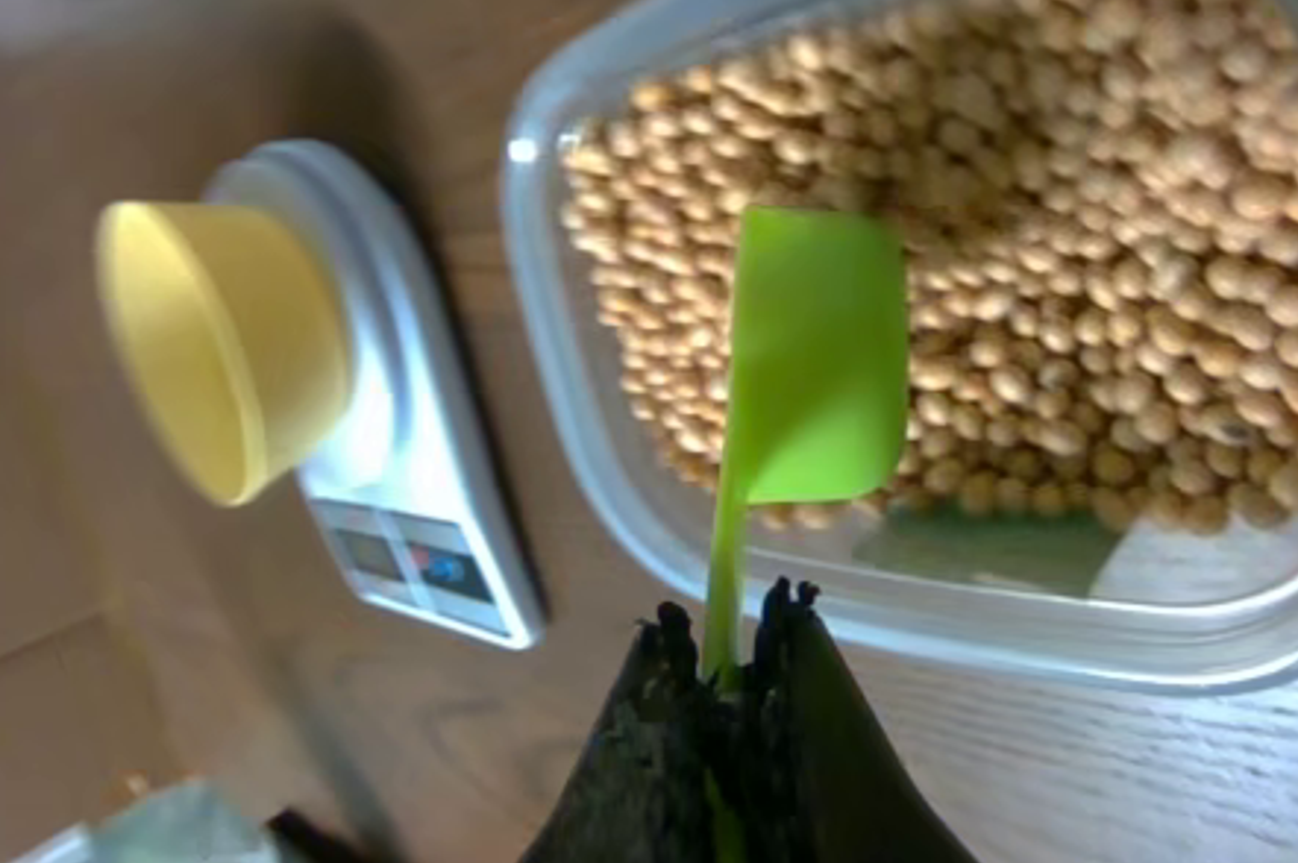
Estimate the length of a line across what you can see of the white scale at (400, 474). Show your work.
Physical size ≈ 21.8 cm
Edge pixels: (291, 140), (447, 627)
Size in pixels = √((447 - 291)² + (627 - 140)²) = 511 px
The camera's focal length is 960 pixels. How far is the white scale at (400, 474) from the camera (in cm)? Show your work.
Depth = focal length · physical size / size in pixels = 960 · 21.8 / 511 = 41.0 cm
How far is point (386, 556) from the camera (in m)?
0.44
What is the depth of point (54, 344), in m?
0.85
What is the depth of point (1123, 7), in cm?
13.1
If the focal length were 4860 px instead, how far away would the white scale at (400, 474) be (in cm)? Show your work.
Depth = focal length · physical size / size in pixels = 4860 · 21.8 / 511 = 207.3 cm
